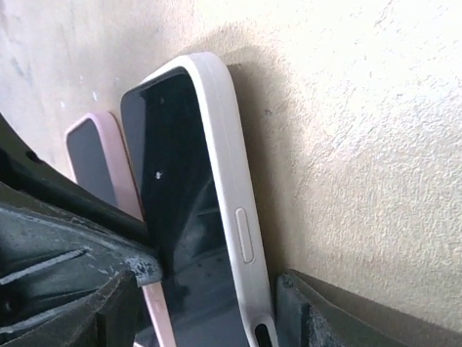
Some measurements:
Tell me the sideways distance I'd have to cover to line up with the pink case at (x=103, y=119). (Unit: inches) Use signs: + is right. -2.2
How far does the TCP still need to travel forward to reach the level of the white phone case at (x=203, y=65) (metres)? 0.035
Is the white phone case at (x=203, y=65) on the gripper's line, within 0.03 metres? no
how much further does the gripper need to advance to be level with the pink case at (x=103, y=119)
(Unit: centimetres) 11.1
